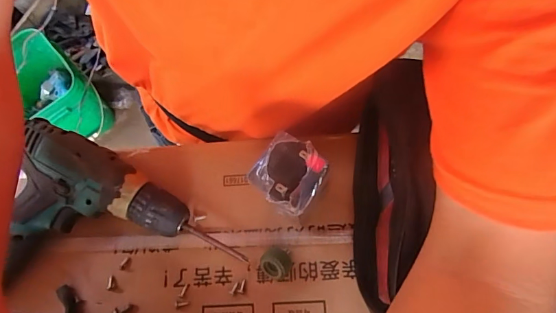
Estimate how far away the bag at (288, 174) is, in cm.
28.5
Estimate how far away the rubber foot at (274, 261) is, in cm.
35.9
